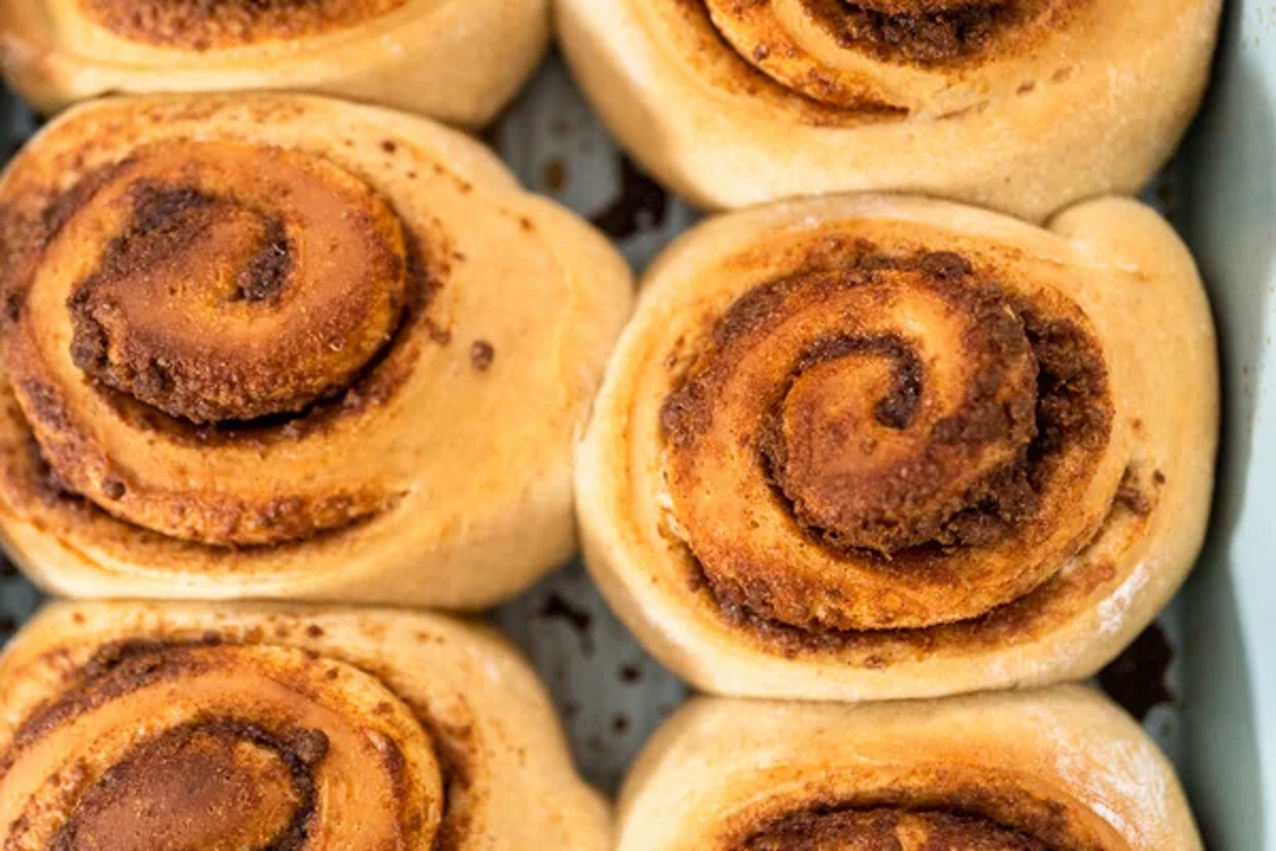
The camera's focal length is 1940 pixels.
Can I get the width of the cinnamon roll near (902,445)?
88 mm
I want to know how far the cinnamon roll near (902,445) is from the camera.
246 mm
